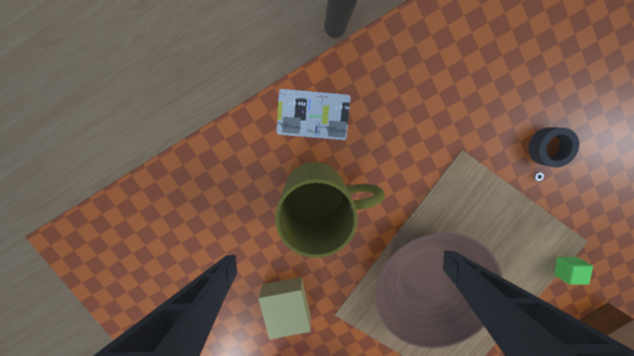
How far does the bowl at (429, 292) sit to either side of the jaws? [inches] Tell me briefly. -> For the bowl: 5.6 inches to the right.
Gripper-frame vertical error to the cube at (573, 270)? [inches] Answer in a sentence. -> Offset is 4.7 inches down.
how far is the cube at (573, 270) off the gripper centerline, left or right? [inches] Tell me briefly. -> Roughly 12.4 inches to the right.
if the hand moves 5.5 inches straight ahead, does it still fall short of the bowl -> Yes.
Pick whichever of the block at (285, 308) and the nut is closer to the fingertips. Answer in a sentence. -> Go with the block.
